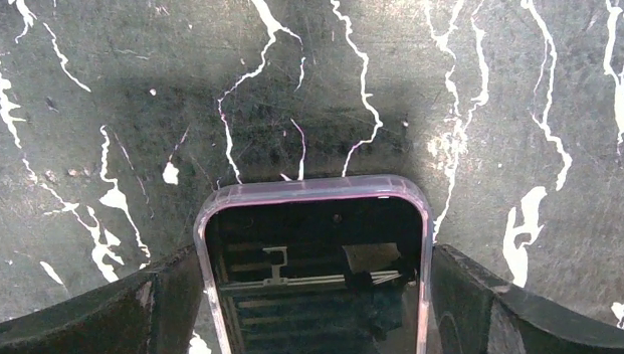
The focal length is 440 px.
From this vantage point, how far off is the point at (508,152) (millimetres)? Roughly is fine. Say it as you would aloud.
One hundred forty millimetres

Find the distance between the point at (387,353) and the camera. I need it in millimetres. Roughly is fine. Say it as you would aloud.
One hundred fifty-eight millimetres

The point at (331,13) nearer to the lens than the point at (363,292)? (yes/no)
Yes

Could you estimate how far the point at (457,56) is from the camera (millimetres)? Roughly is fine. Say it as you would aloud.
One hundred twenty-eight millimetres

